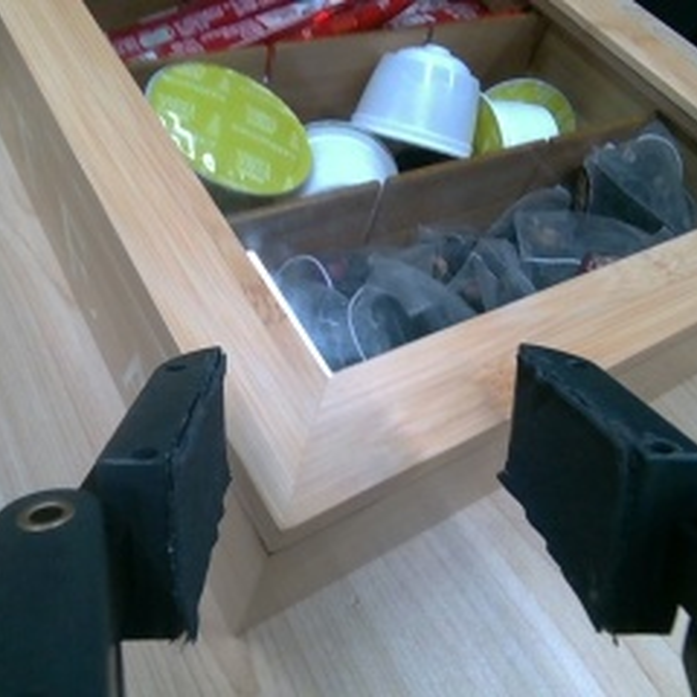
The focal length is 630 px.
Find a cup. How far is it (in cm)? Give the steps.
Position in the image: (416, 108)
Endpoints: (369, 79), (475, 110)
Apparent size = sqrt((475 - 369)**2 + (110 - 79)**2) = 110 px
Physical size ~ 3.9 cm
Distance = focal length * physical size / apparent size = 630 * 3.9 / 110 = 22.3 cm
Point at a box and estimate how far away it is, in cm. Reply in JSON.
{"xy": [364, 442], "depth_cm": 11.8}
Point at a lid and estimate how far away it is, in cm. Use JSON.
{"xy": [233, 126], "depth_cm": 18.8}
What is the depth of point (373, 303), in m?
0.162
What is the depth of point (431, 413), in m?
0.124
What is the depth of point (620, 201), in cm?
21.0
